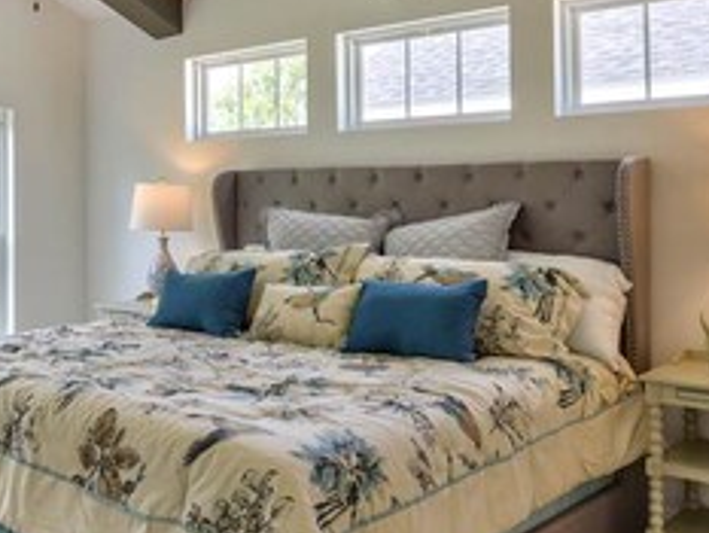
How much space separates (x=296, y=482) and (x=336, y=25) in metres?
3.24

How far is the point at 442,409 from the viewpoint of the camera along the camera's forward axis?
9.44 ft

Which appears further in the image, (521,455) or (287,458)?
(521,455)

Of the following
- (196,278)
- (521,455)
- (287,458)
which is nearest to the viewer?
(287,458)

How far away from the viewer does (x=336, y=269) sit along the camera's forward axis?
4190 mm

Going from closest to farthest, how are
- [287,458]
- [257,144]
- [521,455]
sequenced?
1. [287,458]
2. [521,455]
3. [257,144]

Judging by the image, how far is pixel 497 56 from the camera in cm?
457

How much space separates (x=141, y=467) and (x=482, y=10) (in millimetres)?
2906

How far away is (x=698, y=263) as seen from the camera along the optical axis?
404cm

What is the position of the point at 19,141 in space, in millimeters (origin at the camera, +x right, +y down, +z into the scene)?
(-2162, -804, 5743)

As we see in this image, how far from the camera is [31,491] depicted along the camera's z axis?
8.74 ft

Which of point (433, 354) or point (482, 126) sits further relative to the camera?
point (482, 126)

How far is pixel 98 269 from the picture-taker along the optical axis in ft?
20.3

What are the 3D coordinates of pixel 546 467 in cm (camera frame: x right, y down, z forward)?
(57, 63, 325)

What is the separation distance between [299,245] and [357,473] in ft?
8.03

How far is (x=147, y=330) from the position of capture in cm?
406

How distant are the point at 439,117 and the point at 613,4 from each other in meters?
0.91

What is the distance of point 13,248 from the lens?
5779 mm

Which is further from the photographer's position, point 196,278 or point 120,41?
point 120,41

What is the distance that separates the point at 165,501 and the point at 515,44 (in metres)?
2.85

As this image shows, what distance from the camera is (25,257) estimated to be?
5.85 meters

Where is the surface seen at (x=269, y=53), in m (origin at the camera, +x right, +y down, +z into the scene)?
(-0.49, -1.22, 5.29)

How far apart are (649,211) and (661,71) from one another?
58cm
